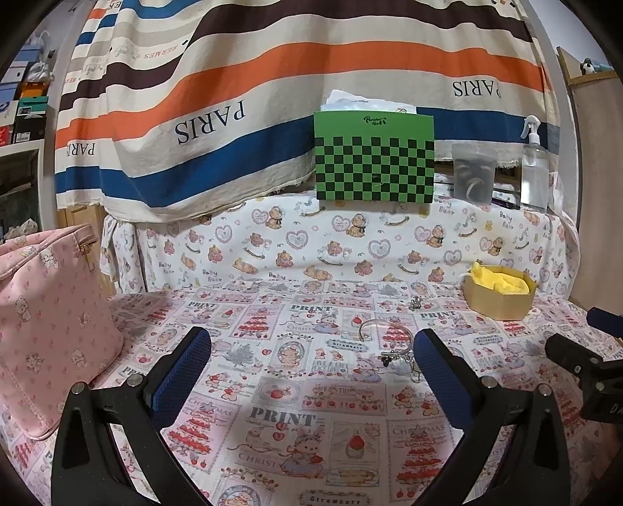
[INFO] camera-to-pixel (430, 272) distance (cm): 37.4
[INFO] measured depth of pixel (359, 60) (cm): 32.3
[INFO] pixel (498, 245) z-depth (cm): 33.4
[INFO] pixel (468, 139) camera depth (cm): 36.3
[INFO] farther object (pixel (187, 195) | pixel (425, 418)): pixel (187, 195)
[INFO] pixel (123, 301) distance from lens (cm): 35.0
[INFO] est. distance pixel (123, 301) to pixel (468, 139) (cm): 75.4
